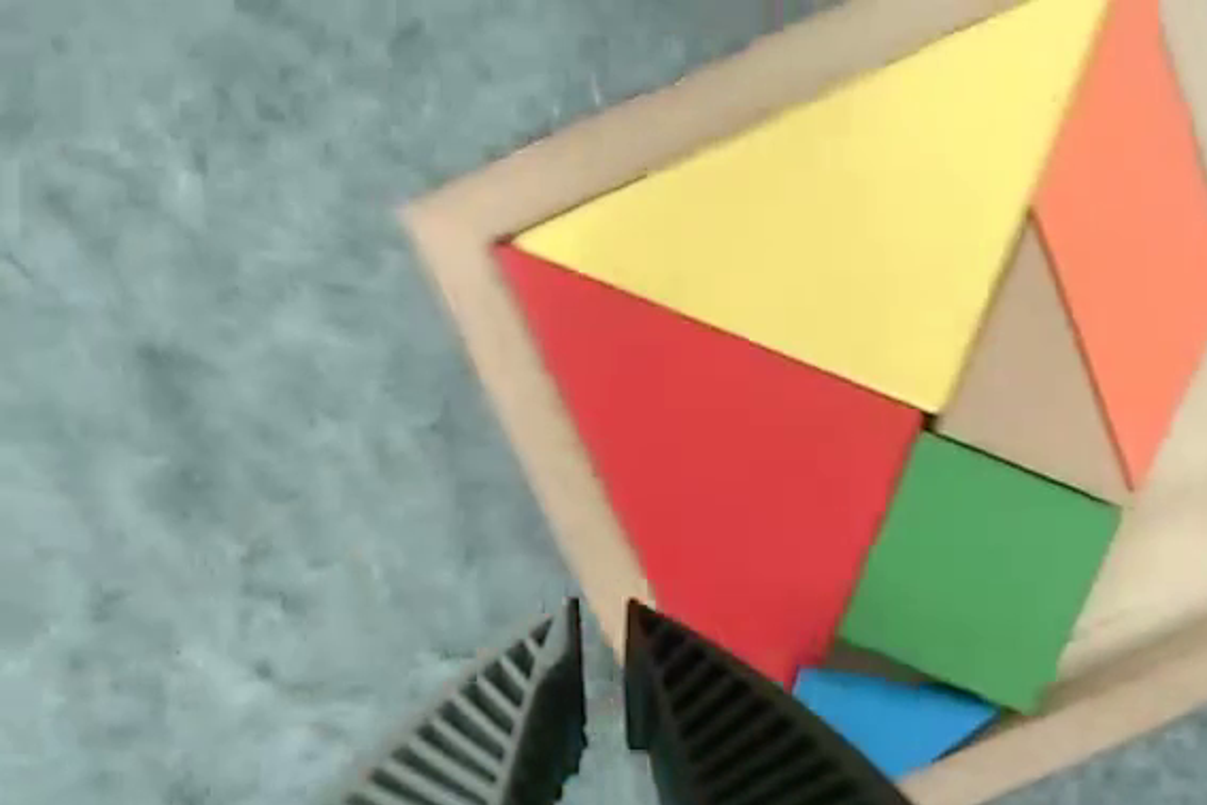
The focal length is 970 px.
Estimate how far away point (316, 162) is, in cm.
14.1
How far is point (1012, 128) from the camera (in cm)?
13.5
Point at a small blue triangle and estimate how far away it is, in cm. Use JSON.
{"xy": [895, 714], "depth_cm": 15.3}
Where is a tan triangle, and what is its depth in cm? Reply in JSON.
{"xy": [1033, 375], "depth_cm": 14.3}
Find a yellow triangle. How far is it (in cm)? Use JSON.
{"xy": [852, 211], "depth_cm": 13.7}
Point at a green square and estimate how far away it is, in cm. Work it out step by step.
Location: (982, 561)
Edge pixels: (935, 678), (1022, 469)
Size in the image = √((1022 − 935)² + (678 − 469)²) = 226 px
Real size ≈ 3.4 cm
Depth = focal length × real size ÷ size in the image = 970 × 3.4 ÷ 226 = 14.6 cm
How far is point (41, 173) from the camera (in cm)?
14.1
